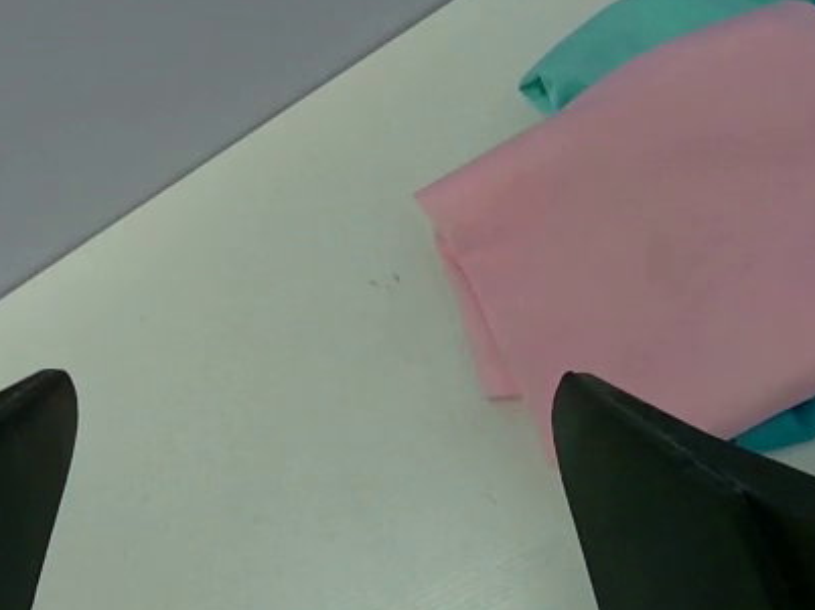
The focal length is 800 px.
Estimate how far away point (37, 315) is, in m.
0.633
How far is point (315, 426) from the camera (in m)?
0.513
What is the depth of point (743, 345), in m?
0.384
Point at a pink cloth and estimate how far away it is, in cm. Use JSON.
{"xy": [726, 238], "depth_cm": 40.1}
